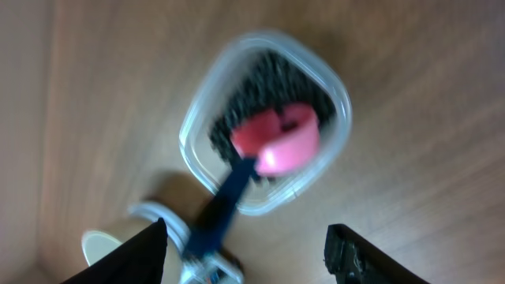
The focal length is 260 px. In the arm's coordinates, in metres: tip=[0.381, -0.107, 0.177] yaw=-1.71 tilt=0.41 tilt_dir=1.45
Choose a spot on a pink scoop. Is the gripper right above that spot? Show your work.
Pink scoop: pixel (278, 138)
Spot straight below the gripper: (318, 118)
Error right in the picture: about -0.029 m
Error up in the picture: about -0.016 m
Picture right, in the arm's axes = (cos(yaw), sin(yaw)) = (cos(-1.71), sin(-1.71)) = (-0.139, -0.990)
Picture up, in the arm's axes = (-sin(yaw), cos(yaw)) = (0.990, -0.139)
Move = error right * picture right + error up * picture up = -0.029 * (-0.139, -0.990) + (-0.016) * (0.990, -0.139) = (-0.012, 0.031) m
New position = tip + move = (0.381, -0.107) + (-0.012, 0.031) = (0.369, -0.076) m
Distance to move = sqrt((-0.012)^2 + 0.031^2) = 0.033 m
Lined up (within 0.02 m)? 0.033 >= 0.02, so no
